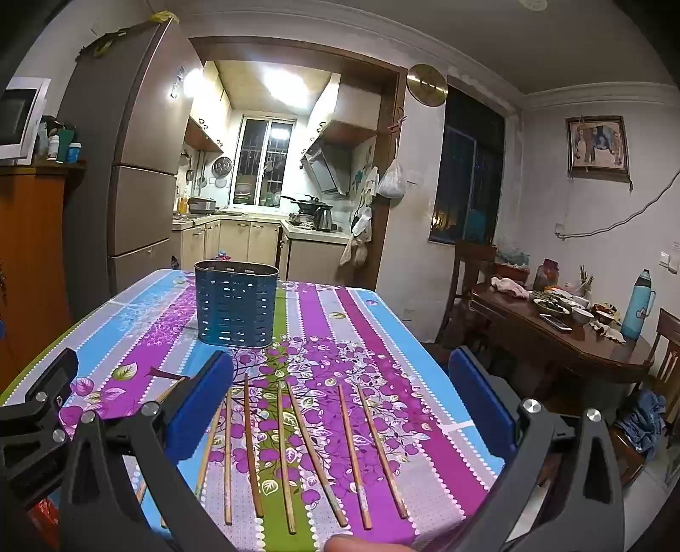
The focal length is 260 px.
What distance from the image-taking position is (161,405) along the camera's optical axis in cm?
6.0

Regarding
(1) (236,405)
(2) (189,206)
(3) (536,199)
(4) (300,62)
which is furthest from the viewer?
(2) (189,206)

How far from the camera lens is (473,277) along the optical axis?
1.946m

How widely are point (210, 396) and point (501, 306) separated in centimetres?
112.2

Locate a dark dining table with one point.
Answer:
[565, 336]

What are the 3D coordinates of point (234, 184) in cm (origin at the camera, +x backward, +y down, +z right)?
(-331.3, -137.5, -153.0)

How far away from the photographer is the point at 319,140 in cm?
222.2

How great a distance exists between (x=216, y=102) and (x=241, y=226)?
1.559m

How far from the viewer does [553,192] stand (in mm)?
1557

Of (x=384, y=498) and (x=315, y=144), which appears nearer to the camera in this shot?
(x=384, y=498)

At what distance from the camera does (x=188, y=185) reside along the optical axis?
9.057 feet

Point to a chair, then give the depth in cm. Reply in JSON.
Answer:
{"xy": [468, 276], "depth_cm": 194.5}

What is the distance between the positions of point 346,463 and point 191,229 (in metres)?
2.025

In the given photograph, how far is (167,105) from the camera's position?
2.578 feet

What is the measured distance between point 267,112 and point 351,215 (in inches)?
89.15

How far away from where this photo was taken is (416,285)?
6.163 ft

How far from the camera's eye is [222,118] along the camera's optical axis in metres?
2.498

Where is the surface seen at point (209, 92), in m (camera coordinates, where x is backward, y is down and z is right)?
(-1.771, -1.807, -1.268)

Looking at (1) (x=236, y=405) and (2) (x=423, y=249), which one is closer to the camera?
(1) (x=236, y=405)
